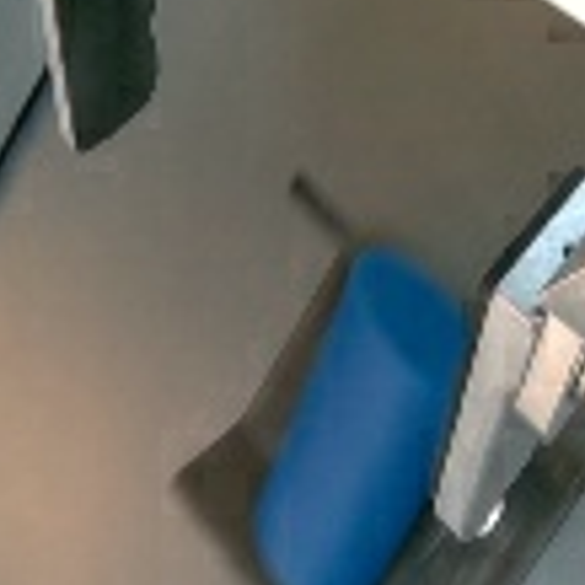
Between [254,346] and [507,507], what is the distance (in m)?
0.12

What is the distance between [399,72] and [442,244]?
0.06 metres

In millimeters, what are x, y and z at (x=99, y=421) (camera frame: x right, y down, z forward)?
(-92, 46, 392)

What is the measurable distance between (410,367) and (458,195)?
111mm

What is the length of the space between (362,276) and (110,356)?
0.17 meters

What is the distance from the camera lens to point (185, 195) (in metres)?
0.39

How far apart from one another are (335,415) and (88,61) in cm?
14.4

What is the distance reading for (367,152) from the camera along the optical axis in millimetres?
366

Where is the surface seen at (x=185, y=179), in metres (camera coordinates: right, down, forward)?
(-0.050, -0.038, 0.394)

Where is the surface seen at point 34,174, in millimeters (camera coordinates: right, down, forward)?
(-130, -44, 423)

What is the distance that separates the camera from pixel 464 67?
1.171 ft

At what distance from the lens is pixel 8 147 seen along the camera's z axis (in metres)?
0.43

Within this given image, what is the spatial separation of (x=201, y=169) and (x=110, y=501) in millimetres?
124

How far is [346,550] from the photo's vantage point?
0.29 meters

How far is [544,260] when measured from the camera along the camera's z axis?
4.24 inches

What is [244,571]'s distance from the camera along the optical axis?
319 mm

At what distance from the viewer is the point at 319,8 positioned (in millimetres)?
383

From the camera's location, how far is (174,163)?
39.6cm
